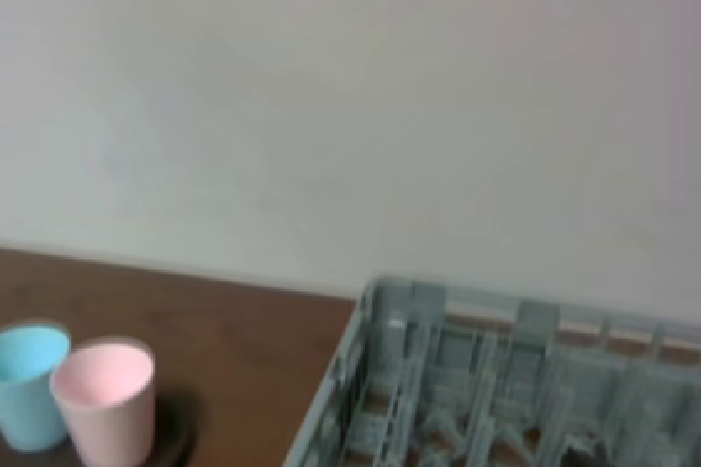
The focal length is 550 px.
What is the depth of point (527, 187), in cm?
54.7
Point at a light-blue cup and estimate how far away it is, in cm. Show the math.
Pixel: (17, 355)
Opposite edges: (20, 325), (20, 449)
Size in pixels = 449 − 325 = 124 px
Physical size ≈ 10.2 cm
Distance from the camera = focal length × physical size ÷ size in pixels = 550 × 10.2 ÷ 124 = 45.2 cm
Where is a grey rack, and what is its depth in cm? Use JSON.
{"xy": [479, 380], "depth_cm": 50.3}
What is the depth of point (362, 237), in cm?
62.6
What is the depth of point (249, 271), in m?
0.693
